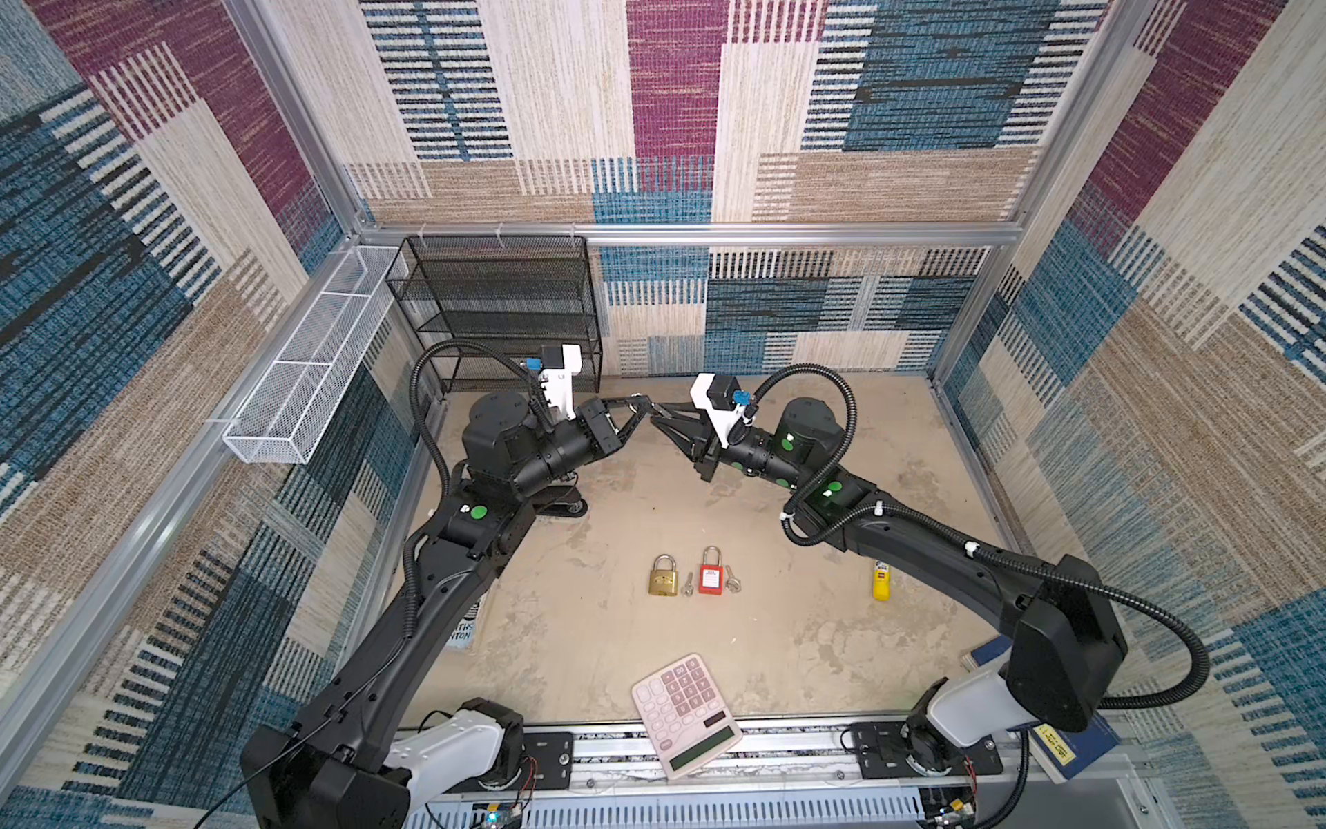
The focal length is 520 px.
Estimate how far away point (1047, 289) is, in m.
0.93
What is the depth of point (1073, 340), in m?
0.86
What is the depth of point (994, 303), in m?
1.08
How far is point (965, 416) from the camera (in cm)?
119.6
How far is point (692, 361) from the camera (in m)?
1.25
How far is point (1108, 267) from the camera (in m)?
0.79
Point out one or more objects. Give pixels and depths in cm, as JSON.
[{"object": "red safety padlock", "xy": [710, 572], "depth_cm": 90.7}, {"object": "brass padlock", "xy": [662, 582], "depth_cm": 90.2}, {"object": "treehouse paperback book", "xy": [463, 638], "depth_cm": 82.7}, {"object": "white wire mesh basket", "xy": [341, 324], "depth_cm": 85.4}, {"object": "pink calculator", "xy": [688, 724], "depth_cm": 75.7}, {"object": "black stapler", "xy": [577, 507], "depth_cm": 100.1}]
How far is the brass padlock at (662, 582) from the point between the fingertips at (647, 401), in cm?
38.3
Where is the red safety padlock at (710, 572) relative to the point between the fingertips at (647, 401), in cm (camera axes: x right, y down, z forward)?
10.0, 28.2, 24.7
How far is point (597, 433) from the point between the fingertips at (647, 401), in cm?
10.6
